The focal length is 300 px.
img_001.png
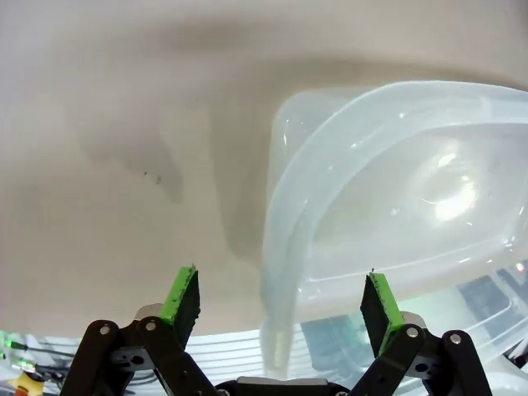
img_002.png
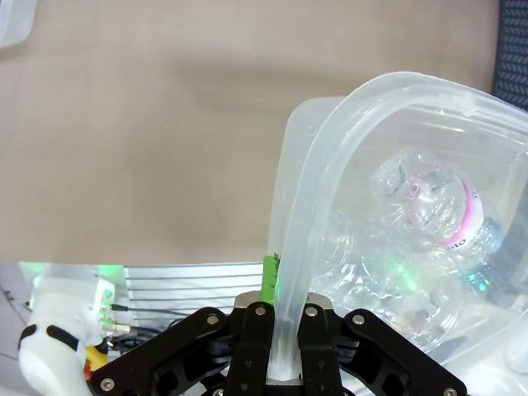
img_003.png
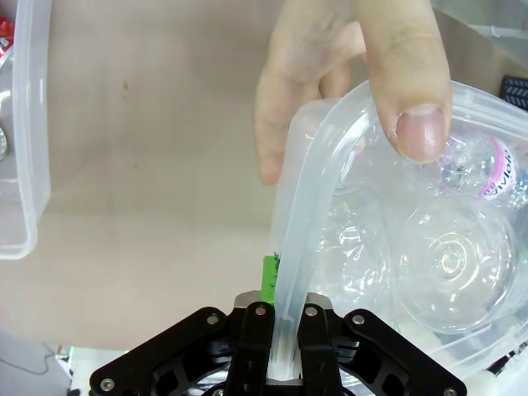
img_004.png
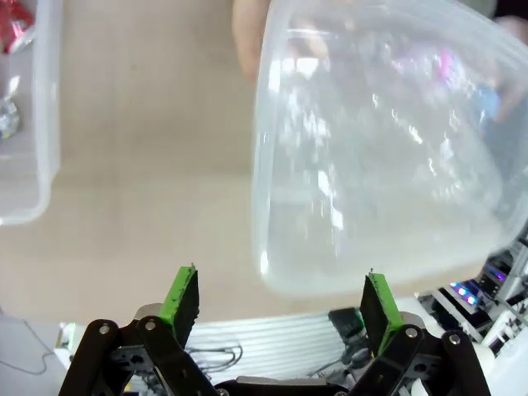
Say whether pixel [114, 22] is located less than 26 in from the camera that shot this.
yes
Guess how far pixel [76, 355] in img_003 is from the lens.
about 19.8 in
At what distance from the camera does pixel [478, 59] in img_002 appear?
about 14.8 in
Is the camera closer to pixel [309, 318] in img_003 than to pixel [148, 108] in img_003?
yes
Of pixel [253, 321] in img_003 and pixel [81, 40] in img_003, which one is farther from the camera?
pixel [81, 40] in img_003
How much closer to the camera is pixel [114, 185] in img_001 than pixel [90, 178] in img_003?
6.3 in
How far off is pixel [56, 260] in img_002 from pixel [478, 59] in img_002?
about 28.5 in
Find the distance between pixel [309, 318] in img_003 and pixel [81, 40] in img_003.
about 13.2 in
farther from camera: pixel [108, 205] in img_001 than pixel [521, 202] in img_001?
no
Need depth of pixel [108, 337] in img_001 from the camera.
about 3.4 in
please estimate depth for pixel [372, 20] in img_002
about 12.6 in
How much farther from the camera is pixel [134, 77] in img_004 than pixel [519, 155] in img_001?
4.5 in
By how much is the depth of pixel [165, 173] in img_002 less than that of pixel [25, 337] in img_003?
2.0 in
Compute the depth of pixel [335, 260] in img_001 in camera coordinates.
about 8.6 in
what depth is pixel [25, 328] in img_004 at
about 54.2 in
